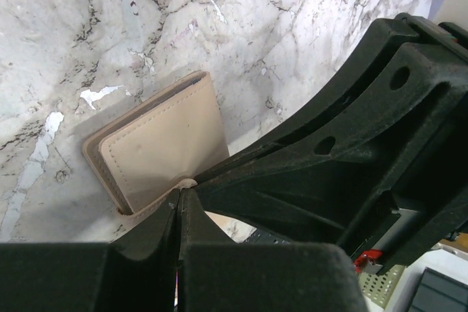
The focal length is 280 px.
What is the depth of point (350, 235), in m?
0.13
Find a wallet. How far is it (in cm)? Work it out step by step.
Pixel: (162, 143)
Endpoints: (103, 185), (218, 111)
Apparent size = √((218 - 103)² + (185 - 111)²) = 137 px
Physical size ≈ 7.4 cm
Distance = focal length · physical size / apparent size = 280 · 7.4 / 137 = 15.1 cm
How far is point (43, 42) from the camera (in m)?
0.11
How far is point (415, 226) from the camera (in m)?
0.11
